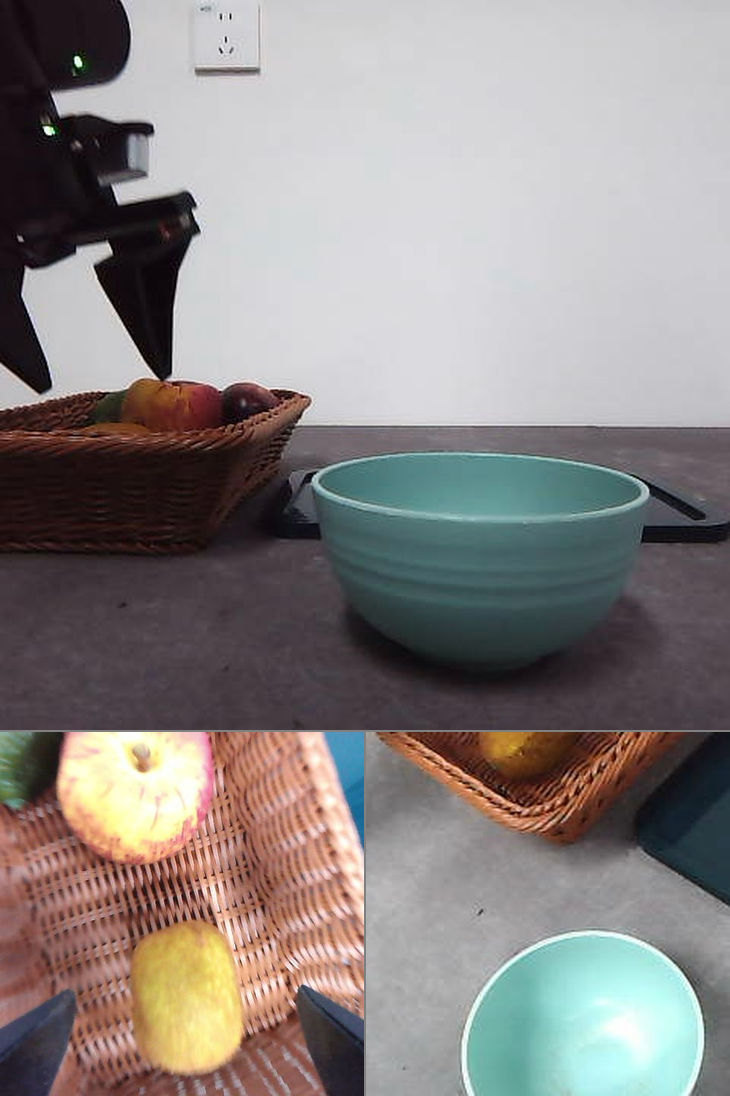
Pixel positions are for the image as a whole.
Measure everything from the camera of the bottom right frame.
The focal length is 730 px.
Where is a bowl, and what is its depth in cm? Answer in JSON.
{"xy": [583, 1046], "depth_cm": 41.0}
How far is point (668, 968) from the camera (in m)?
0.368
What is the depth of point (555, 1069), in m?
0.408
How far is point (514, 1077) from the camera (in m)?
0.400
